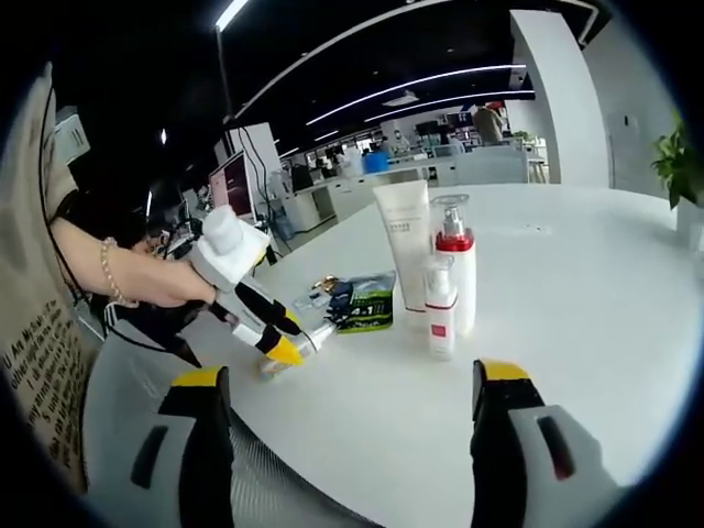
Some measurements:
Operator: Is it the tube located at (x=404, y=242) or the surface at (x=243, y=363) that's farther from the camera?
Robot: The surface at (x=243, y=363)
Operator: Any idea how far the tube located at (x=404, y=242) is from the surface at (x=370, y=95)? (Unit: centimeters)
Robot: 512 cm
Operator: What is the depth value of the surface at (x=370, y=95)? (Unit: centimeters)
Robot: 394 cm
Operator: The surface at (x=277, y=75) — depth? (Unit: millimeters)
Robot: 2500 mm
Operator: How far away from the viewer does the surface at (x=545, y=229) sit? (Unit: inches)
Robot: 16 in
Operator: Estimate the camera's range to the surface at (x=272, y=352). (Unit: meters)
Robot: 0.25 m
